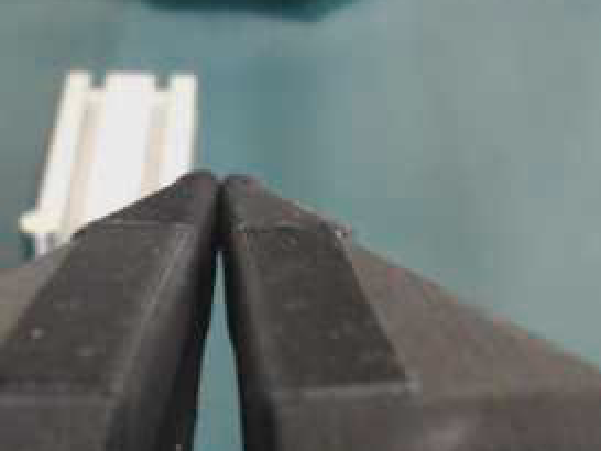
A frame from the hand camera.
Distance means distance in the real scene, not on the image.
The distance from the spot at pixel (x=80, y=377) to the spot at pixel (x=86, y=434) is 0.6 cm.
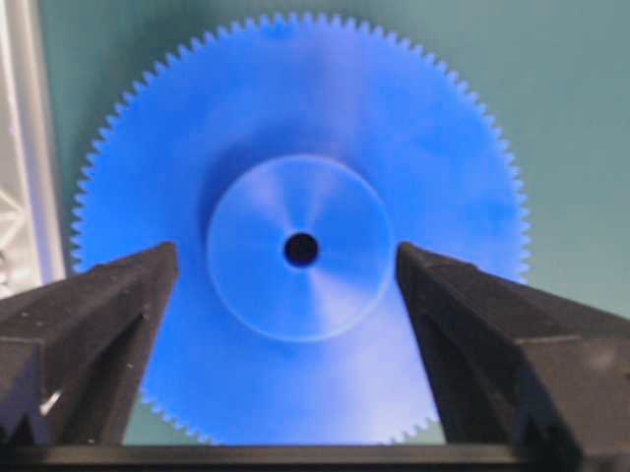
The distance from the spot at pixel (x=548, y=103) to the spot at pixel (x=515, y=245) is 5.2 cm.
